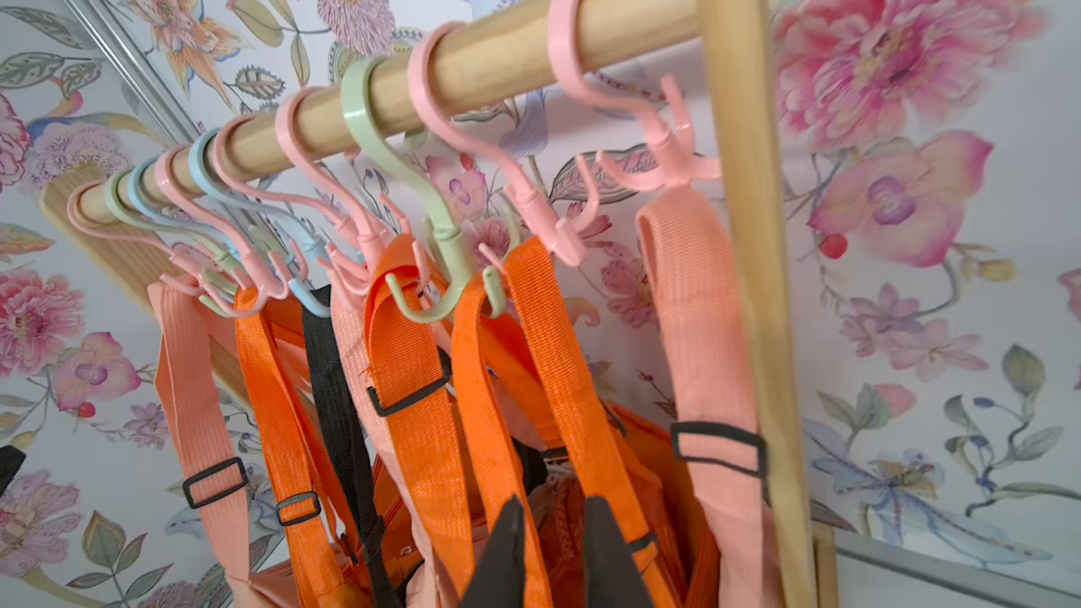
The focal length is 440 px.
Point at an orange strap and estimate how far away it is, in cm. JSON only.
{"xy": [534, 285], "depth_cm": 22.2}
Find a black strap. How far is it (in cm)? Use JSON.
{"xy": [334, 404], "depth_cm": 33.8}
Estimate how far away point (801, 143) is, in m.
0.31
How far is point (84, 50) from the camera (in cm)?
62.0
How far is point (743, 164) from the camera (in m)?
0.14
